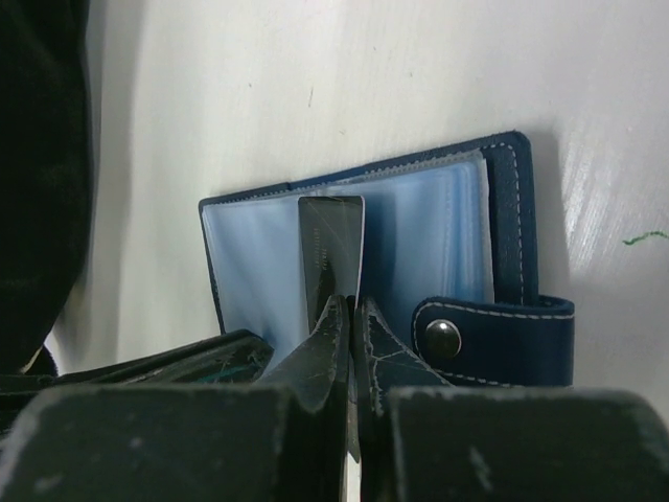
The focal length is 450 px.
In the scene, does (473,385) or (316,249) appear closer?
(473,385)

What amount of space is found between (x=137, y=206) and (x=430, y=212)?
0.21 m

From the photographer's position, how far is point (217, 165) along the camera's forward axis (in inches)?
8.56

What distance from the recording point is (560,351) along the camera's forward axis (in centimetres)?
10.4

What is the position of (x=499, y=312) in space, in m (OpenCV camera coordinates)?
(0.041, 0.015, 0.109)

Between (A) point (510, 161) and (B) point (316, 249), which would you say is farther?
(B) point (316, 249)

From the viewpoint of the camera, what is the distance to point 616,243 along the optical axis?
0.351 feet

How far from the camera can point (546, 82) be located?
114 millimetres

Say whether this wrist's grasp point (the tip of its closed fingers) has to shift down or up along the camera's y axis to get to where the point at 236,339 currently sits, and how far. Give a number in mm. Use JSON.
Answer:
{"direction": "down", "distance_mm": 20}

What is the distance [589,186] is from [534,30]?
0.04m

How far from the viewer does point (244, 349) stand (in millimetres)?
187

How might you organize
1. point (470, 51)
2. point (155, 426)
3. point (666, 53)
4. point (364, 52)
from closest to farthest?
point (155, 426), point (666, 53), point (470, 51), point (364, 52)

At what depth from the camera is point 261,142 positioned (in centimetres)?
19.4

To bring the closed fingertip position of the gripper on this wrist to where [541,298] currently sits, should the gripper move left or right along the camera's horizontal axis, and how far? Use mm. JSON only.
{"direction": "right", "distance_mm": 48}

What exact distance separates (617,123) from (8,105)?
298mm

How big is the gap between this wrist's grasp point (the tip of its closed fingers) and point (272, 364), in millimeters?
66

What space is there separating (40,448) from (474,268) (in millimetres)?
103

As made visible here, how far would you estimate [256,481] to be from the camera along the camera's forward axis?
1.21 inches

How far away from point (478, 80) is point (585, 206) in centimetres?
4.6

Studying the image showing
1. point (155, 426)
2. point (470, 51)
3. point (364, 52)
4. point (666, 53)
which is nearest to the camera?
point (155, 426)

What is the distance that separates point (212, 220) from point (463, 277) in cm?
12.7

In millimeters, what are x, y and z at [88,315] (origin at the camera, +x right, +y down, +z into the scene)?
(-190, 50, 358)

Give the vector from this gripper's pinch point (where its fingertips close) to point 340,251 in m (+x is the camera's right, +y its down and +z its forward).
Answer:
(-0.004, -0.017, 0.001)

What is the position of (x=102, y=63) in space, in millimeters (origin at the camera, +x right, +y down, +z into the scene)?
(-144, -117, 289)

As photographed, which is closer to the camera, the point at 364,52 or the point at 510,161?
the point at 510,161

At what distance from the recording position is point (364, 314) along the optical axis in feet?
0.40

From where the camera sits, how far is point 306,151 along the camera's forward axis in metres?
0.18
